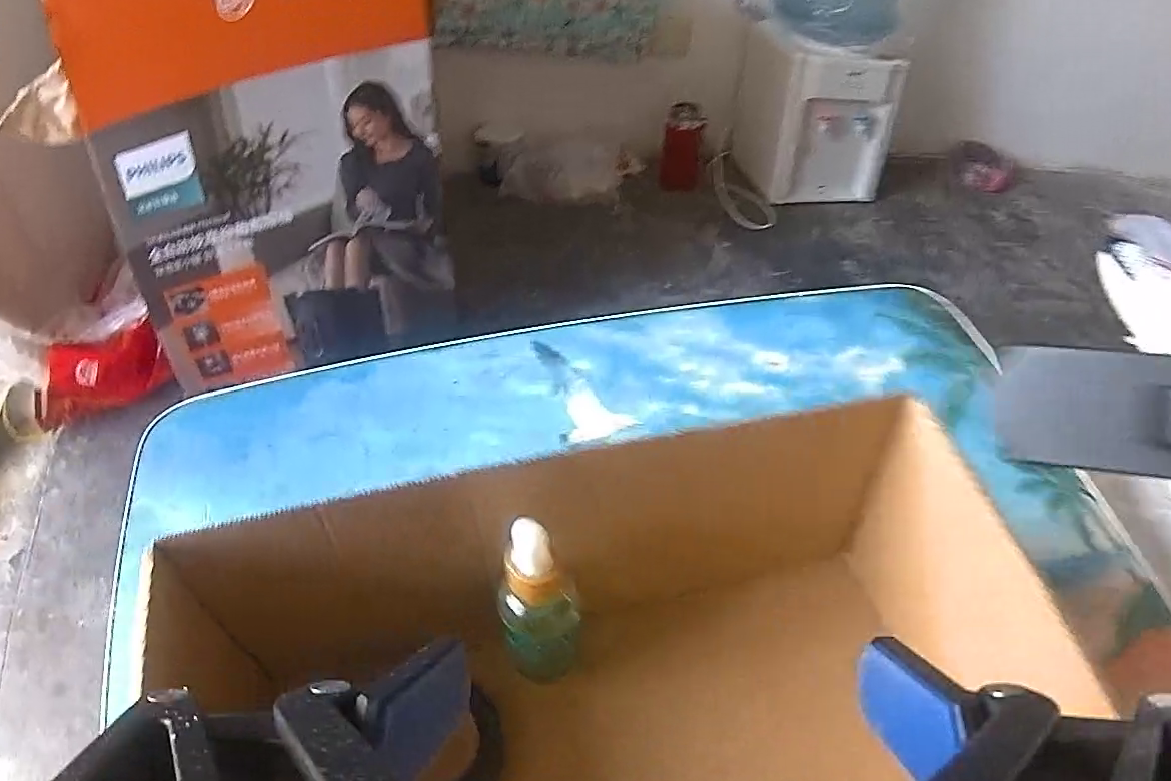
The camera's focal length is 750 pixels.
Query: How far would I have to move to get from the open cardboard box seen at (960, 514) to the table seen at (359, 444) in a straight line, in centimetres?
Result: roughly 33.2 centimetres
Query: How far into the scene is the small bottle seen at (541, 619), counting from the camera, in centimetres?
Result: It's roughly 29.4 centimetres from the lens.
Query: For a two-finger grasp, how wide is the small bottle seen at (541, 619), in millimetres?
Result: Looks like 33 millimetres.
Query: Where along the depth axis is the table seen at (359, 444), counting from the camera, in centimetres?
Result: About 42.0 centimetres from the camera.
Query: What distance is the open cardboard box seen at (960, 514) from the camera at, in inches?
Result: 11.6 inches from the camera.
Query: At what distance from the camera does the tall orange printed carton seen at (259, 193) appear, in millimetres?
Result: Depth: 790 millimetres.
